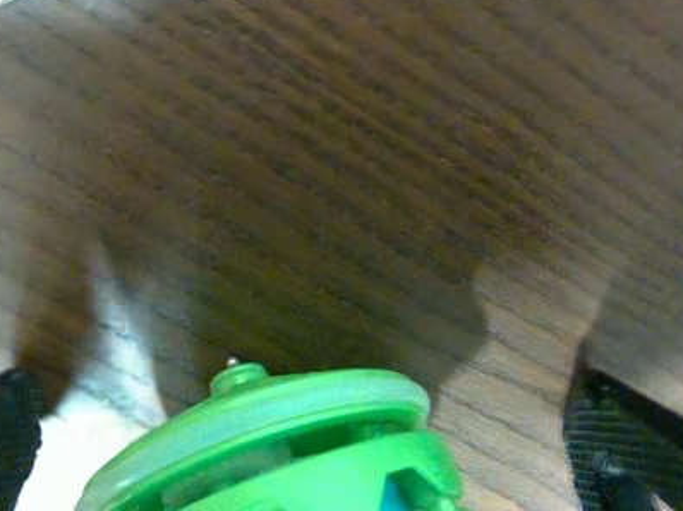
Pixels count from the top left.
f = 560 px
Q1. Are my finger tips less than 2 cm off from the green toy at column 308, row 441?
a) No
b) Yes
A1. a

